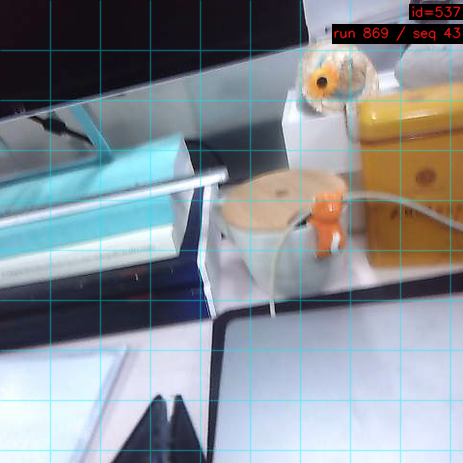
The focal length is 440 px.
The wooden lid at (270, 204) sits 0.27 m from the gripper's fingertips.
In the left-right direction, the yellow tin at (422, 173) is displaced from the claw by 0.16 m right.
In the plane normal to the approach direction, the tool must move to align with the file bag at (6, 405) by 0.15 m left and 0.20 m down.
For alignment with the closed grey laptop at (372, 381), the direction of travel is right.
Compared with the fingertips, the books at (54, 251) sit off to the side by 0.14 m left.
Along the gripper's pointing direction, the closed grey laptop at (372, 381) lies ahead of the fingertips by 0.10 m.
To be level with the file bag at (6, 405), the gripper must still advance 0.15 m.
